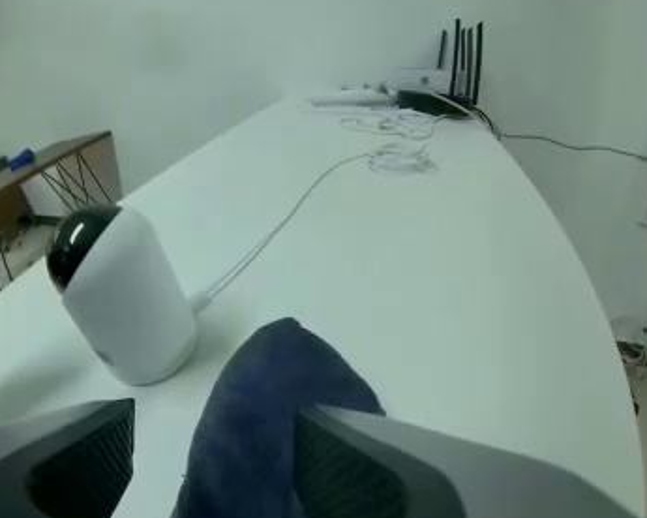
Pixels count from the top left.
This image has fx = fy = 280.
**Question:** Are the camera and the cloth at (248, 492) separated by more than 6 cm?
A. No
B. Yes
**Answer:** B

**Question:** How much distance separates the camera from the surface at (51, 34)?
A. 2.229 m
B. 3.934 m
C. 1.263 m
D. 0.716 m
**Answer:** D

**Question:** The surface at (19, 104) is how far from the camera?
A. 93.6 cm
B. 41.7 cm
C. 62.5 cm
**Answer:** A

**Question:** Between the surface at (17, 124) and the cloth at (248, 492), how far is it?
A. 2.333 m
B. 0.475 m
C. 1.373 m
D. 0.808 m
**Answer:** A

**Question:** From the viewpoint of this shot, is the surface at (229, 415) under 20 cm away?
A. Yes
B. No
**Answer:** A

